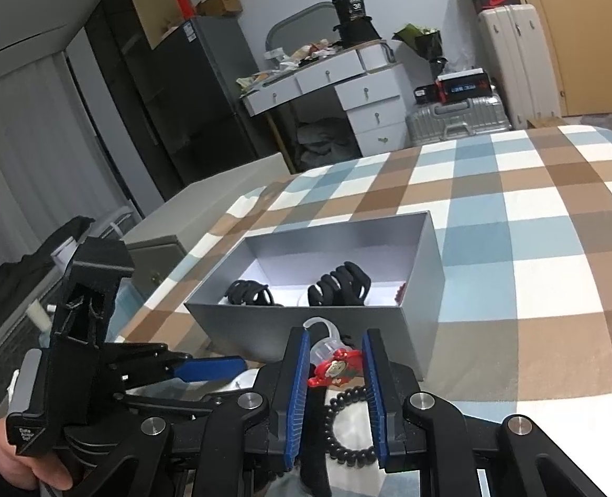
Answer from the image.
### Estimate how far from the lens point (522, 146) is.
15.1 inches

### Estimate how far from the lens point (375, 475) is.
5.4 inches

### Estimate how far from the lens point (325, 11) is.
66.2 inches

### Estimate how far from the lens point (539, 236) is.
8.9 inches

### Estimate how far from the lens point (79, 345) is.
4.5 inches

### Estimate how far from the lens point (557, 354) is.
5.5 inches

